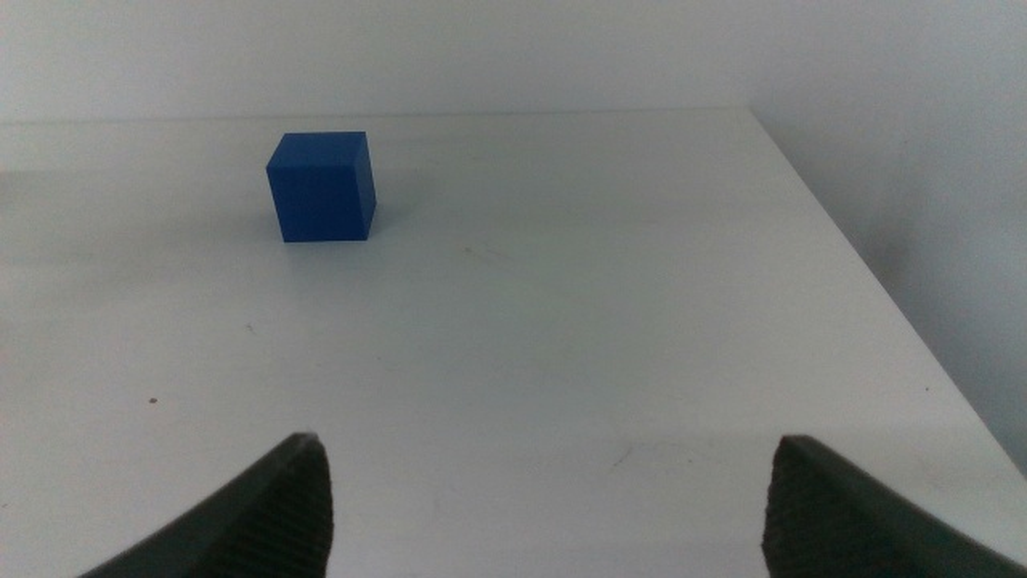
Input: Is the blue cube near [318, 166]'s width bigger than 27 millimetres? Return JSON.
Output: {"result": true}
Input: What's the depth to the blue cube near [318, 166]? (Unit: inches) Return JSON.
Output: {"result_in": 16.8}
